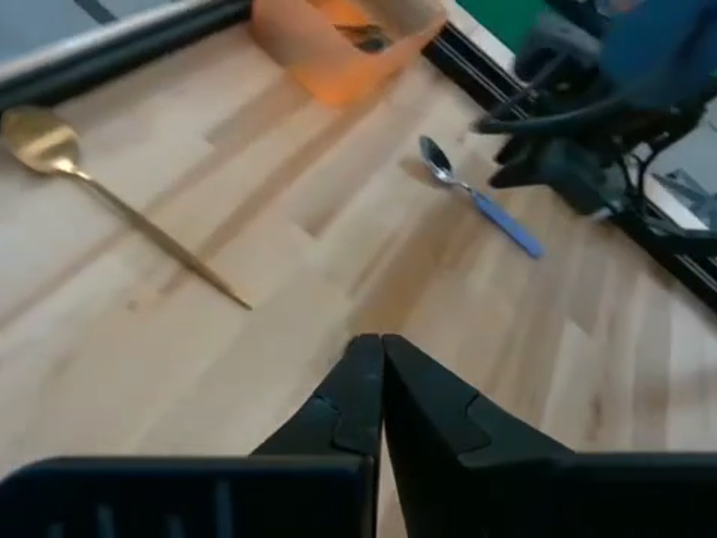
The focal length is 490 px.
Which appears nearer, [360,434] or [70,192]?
[360,434]

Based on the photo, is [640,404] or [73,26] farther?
[73,26]

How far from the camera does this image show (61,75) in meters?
0.302

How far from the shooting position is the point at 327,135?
0.425m

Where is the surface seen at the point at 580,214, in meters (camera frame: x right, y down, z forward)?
(0.256, -0.063, 0.568)

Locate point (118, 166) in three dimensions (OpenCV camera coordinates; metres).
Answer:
(-0.156, -0.067, 0.309)

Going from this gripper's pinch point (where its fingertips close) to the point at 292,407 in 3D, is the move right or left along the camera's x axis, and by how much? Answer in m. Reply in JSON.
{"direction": "left", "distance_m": 0.046}

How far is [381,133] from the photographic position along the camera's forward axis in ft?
1.522

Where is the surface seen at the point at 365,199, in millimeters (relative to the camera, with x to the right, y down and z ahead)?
(5, -58, 407)

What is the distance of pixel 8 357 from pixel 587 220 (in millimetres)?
565

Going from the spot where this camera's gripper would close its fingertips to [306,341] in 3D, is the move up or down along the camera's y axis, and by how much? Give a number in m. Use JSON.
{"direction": "down", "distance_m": 0.027}

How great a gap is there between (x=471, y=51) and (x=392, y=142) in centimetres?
22.7

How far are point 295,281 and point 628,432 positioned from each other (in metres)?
0.320

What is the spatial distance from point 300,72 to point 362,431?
0.419m

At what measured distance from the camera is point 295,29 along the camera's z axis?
1.309 ft

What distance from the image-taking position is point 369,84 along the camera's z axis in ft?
1.529

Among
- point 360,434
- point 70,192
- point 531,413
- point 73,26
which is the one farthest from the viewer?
point 73,26

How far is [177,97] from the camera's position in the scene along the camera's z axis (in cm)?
36.1

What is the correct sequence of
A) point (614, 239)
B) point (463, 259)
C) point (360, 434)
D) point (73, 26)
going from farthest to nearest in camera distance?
point (73, 26) → point (614, 239) → point (463, 259) → point (360, 434)

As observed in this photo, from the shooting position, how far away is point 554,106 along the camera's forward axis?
1.309 feet

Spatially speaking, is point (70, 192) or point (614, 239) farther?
point (614, 239)

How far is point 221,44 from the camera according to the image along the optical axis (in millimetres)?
414

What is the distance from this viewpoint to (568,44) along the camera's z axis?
0.350m

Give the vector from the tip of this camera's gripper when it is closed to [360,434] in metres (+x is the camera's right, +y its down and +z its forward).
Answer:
(-0.005, 0.001, -0.048)

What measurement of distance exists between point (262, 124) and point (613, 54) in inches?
9.92

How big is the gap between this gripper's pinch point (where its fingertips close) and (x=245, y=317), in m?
0.207

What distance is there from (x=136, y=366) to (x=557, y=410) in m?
0.319
